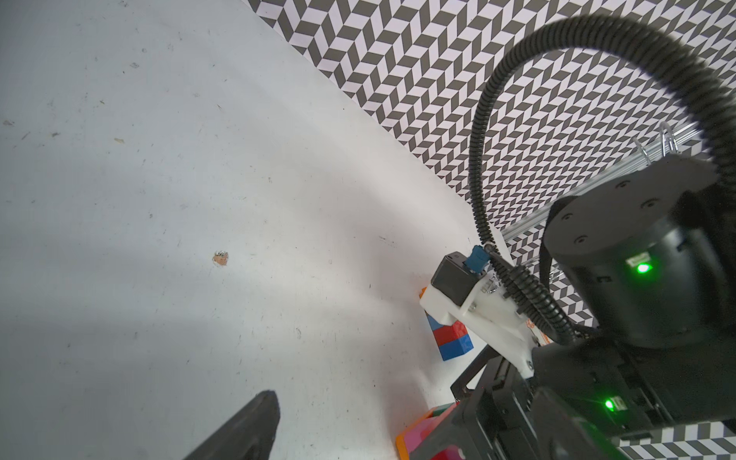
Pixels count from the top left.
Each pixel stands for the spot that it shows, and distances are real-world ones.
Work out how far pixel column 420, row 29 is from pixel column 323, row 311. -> About 0.455 meters, straight-line.
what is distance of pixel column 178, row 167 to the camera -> Around 0.219 meters.
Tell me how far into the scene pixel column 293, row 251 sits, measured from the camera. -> Approximately 0.249 meters.
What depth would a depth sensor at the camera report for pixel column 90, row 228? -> About 0.165 meters from the camera.
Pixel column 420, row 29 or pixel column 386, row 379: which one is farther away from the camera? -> Pixel column 420, row 29, it's more distant.
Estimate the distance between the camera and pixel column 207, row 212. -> Pixel column 207, row 212 sits about 0.214 meters away.
